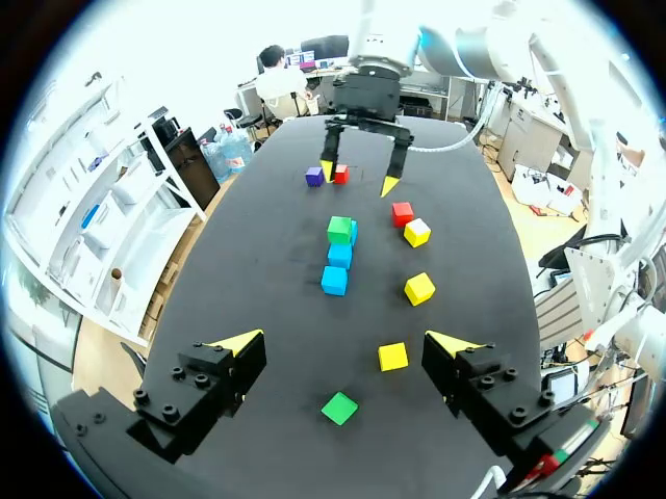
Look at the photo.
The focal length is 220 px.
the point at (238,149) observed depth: 177.7 centimetres
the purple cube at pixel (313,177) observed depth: 44.5 centimetres
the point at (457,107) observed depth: 211.9 centimetres
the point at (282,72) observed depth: 140.1 centimetres
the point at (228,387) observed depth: 6.4 centimetres
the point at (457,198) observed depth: 41.0 centimetres
